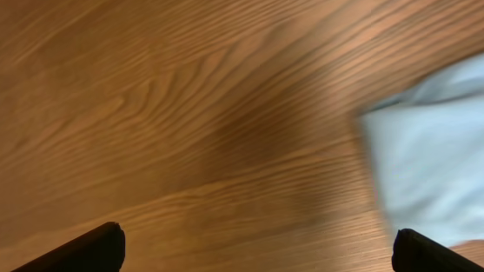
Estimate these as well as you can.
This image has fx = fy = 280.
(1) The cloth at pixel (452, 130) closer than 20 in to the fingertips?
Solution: Yes.
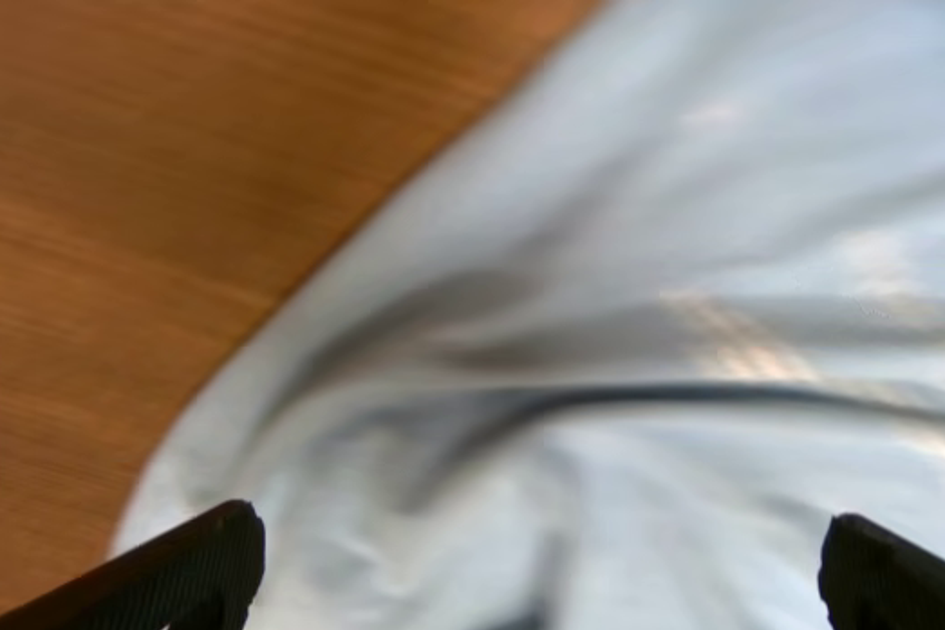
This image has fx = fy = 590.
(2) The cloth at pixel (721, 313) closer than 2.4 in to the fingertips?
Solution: No.
